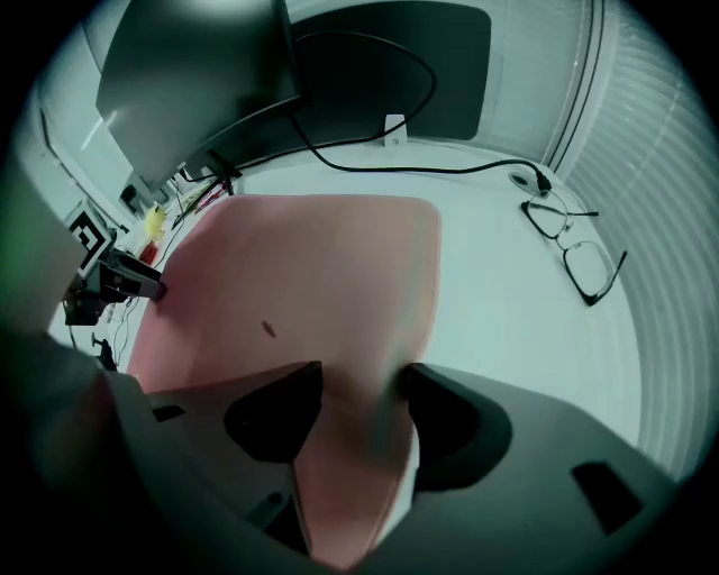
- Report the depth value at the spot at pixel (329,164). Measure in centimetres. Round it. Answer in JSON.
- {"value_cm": 26}
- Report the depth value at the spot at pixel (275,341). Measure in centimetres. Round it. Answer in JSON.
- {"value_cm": 13}
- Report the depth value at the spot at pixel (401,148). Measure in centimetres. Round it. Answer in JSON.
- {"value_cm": 26}
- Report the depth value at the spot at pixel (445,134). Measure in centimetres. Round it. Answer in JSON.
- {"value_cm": 23}
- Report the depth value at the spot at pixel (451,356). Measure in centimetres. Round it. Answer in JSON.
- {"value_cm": 11}
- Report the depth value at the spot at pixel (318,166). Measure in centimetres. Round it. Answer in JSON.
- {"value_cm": 26}
